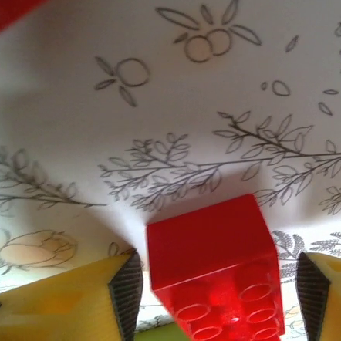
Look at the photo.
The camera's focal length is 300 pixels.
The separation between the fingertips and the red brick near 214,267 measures 0.022 m.
